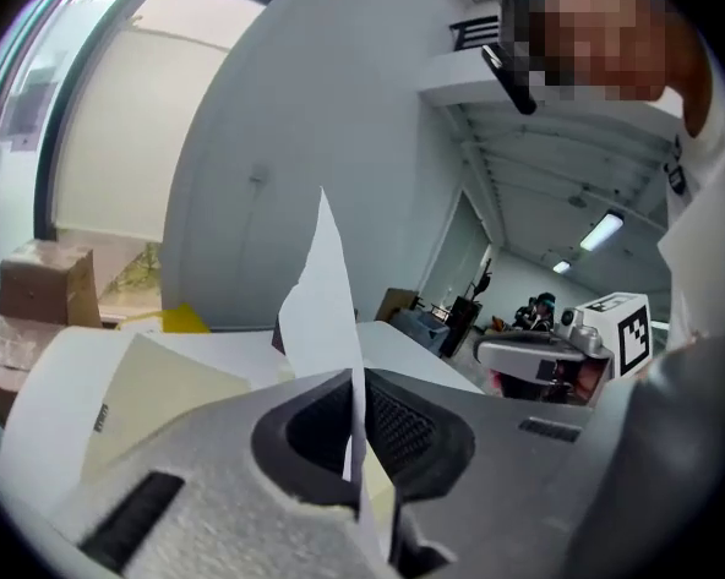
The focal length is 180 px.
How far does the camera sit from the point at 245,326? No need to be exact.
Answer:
Around 1002 millimeters.
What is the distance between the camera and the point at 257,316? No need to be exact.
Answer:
Around 1035 millimeters.
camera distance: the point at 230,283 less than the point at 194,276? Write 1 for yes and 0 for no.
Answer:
0
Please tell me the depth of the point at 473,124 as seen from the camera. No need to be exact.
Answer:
Around 1363 millimeters.
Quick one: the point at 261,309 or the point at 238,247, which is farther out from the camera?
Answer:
The point at 261,309.
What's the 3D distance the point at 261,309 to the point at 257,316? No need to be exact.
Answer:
Around 55 millimeters.
